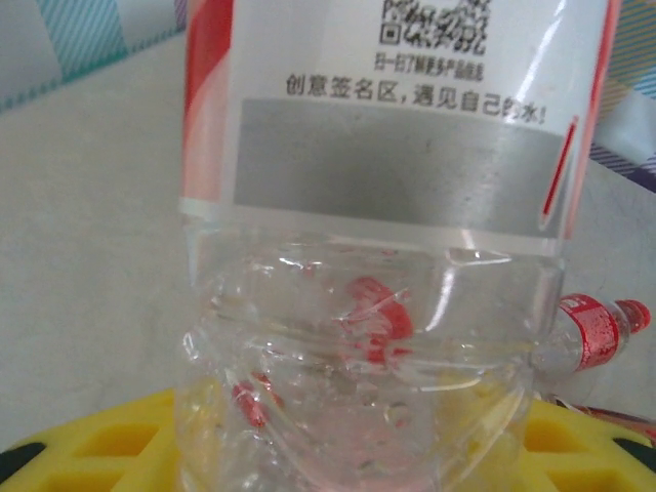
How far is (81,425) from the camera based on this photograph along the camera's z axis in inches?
2.67

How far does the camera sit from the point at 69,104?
407mm

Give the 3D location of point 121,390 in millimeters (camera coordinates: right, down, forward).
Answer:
(-135, 96, 269)

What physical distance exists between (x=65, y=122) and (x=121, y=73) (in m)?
0.098

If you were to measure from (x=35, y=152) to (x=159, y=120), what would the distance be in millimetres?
117

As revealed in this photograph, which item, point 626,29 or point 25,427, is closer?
point 25,427

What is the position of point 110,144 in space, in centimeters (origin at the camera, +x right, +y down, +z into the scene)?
(-20.6, -10.1, 38.8)

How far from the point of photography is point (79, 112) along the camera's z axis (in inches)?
15.88

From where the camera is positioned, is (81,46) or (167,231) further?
(81,46)

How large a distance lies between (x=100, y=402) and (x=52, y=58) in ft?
1.207

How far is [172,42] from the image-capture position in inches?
19.88

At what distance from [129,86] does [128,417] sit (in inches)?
18.13

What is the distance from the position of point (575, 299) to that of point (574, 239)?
6.15 inches

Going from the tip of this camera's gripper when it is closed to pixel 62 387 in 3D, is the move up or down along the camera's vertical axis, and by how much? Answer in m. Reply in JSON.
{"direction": "down", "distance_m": 0.057}

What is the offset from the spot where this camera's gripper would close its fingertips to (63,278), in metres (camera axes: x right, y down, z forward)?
(-0.198, -0.012, 0.211)

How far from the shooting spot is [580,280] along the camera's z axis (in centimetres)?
42.3

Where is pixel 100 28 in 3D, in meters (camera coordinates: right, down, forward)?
(-0.250, -0.248, 0.449)

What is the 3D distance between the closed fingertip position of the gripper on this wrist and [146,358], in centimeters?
23.3

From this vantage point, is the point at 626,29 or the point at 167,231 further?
the point at 626,29

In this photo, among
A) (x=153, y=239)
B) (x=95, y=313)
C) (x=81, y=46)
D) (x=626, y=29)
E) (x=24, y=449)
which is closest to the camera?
(x=24, y=449)

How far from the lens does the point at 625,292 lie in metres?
0.428

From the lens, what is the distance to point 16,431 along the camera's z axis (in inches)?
9.58

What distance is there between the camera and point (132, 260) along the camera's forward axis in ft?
1.063

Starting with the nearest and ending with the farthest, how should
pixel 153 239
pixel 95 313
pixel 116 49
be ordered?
pixel 95 313 → pixel 153 239 → pixel 116 49

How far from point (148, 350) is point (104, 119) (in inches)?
10.02

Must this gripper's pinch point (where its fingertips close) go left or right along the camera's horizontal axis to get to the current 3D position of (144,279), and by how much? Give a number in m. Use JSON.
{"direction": "left", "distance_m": 0.142}

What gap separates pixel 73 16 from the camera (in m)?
0.417
